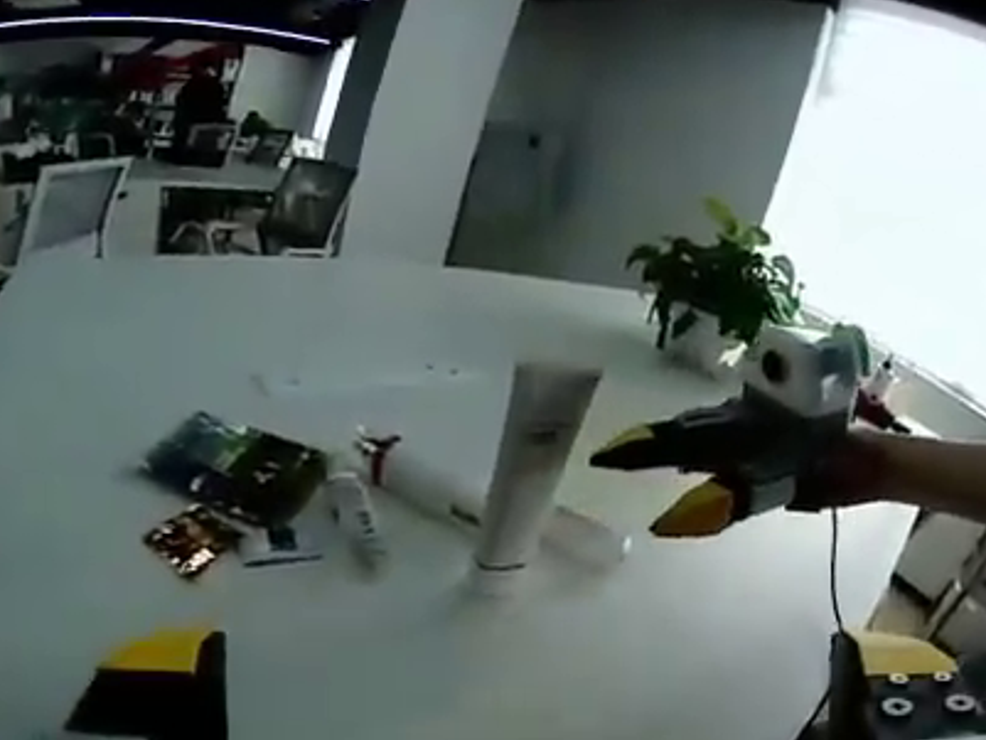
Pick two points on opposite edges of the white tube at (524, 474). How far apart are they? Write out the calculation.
Physical span ≈ 4.2 cm
Edge pixels: (495, 464), (555, 486)
Apparent span = √((555 - 495)² + (486 - 464)²) = 64 px
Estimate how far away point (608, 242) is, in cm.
307.1
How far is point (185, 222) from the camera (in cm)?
200.6
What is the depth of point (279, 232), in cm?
199.4
